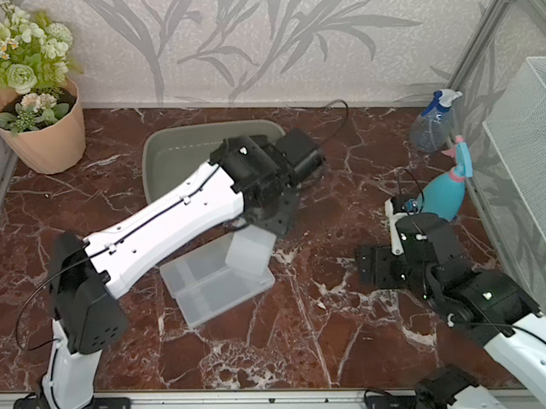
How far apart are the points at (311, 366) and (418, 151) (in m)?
0.614
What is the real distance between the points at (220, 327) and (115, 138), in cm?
55.3
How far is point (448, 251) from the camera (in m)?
0.570
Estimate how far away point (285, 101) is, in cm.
127.4
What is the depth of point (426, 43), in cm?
113.3
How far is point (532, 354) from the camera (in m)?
0.474
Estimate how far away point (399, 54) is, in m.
1.161
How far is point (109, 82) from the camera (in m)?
1.215
